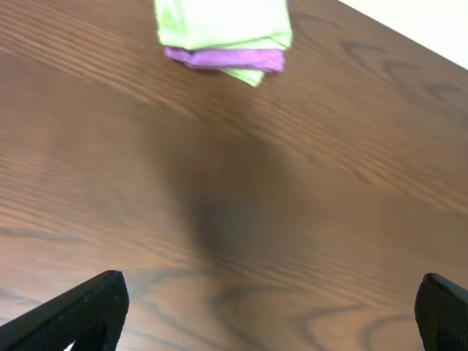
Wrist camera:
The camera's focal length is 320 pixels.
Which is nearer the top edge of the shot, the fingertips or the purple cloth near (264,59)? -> The purple cloth near (264,59) is closer to the top edge than the fingertips.
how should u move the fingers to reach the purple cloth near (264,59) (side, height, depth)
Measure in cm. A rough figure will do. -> 0 centimeters left, 3 centimeters up and 37 centimeters forward in the hand's frame.
